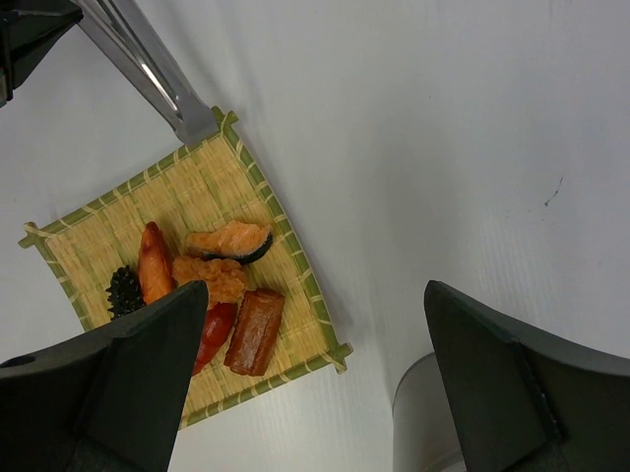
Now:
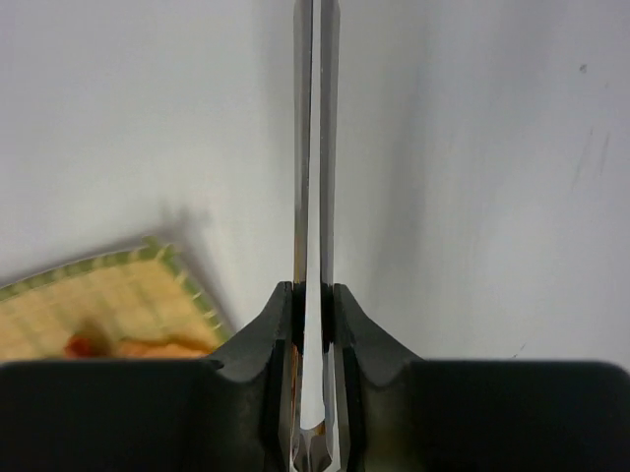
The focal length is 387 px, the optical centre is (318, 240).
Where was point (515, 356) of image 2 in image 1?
[559, 198]
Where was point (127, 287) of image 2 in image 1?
[188, 188]
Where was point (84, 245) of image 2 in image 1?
[157, 161]
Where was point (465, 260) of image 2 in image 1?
[477, 106]
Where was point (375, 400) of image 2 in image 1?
on the gripper
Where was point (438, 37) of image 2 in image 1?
out of view
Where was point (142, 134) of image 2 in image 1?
[204, 61]
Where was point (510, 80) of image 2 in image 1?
out of view
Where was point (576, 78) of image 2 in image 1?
out of view
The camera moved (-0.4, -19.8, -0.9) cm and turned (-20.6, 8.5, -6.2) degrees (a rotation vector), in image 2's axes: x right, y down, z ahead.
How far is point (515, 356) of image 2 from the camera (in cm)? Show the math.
Match in image 1: (559, 198)
Lens distortion: small
With the camera's turn undone = (559, 198) rotated by (20.6, -8.5, 6.2) degrees = (514, 80)
Disparity in y = 80 − 356 = -276 px
Pixels from centre = 80 − 240 = -160 px
Depth = (focal length × move down − pixels from centre × move ahead) / disparity = (387 × (-19.8) − (-160) × (-0.9)) / (-276) = (-7662.6 − 144) / (-276) = -7806.6 / (-276) = 28.3 cm
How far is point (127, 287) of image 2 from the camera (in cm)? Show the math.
Match in image 1: (188, 188)
Lens distortion: small
With the camera's turn undone = (188, 188) rotated by (20.6, -8.5, 6.2) degrees = (113, 1)
Disparity in y = 1 − 287 = -286 px
Pixels from centre = 1 − 240 = -239 px
Depth = (focal length × move down − pixels from centre × move ahead) / disparity = (387 × (-19.8) − (-239) × (-0.9)) / (-286) = (-7662.6 − 215.1) / (-286) = -7877.7 / (-286) = 27.5 cm
